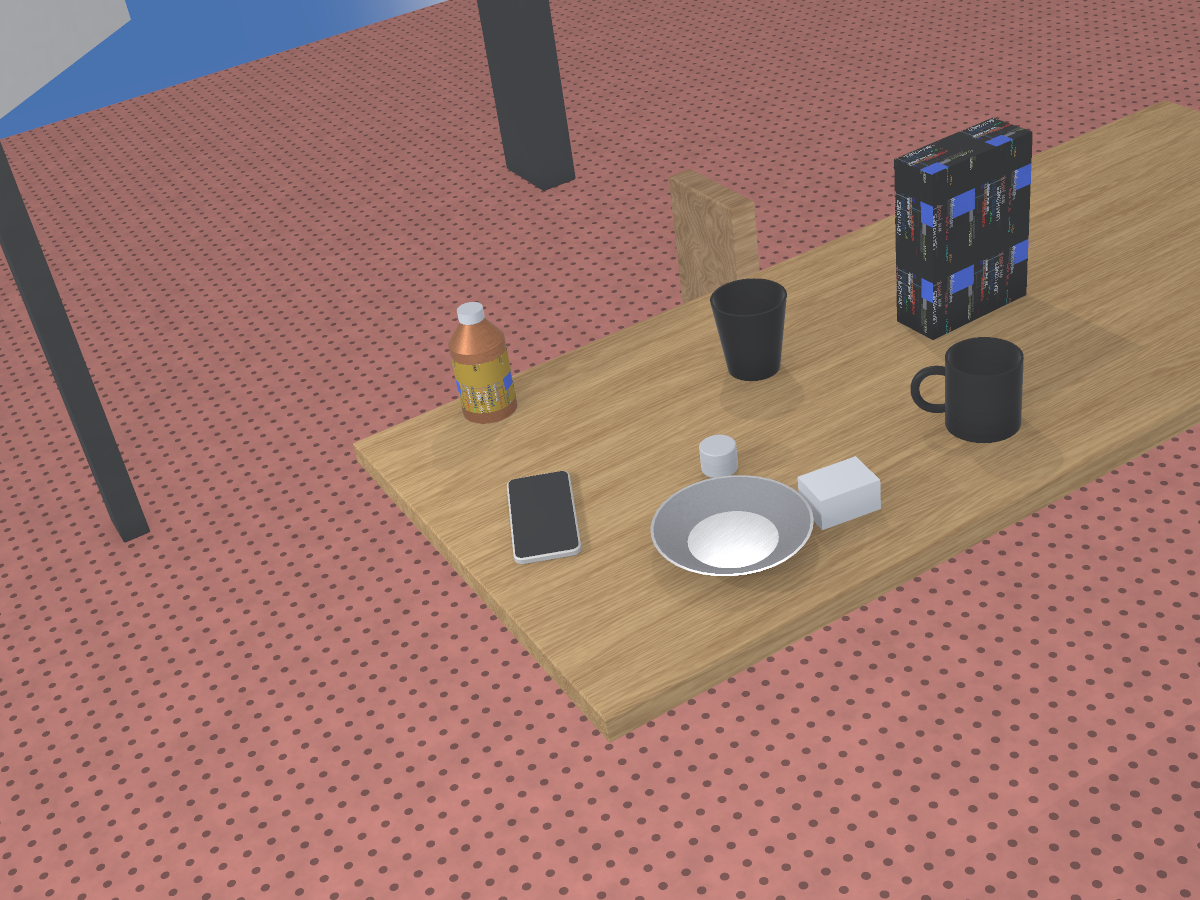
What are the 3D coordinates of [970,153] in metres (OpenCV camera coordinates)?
(0.419, -0.336, 1.666)

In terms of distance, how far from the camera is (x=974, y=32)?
16.760 feet

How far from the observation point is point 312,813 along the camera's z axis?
99.39 inches

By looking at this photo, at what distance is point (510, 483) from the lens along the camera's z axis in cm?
161.5

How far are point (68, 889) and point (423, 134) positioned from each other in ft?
10.275

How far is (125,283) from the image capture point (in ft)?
14.253

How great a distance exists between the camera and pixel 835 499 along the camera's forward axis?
1.476 meters

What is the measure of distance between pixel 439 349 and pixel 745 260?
1.021 m

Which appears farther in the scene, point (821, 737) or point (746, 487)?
point (821, 737)

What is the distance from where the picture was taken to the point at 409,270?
13.687 feet

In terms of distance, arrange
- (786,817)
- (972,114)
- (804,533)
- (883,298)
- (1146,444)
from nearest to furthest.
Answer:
(804,533)
(1146,444)
(883,298)
(786,817)
(972,114)

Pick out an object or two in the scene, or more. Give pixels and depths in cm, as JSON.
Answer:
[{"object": "bottle", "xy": [481, 367], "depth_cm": 169.2}, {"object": "box", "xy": [962, 226], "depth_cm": 169.8}]

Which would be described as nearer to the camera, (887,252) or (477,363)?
(477,363)

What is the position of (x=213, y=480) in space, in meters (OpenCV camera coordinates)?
(-0.897, 0.071, 3.416)

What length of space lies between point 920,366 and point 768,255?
2.292 meters

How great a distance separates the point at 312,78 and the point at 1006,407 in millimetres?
4547

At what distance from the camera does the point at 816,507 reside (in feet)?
4.874

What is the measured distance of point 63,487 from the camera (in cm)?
347.5
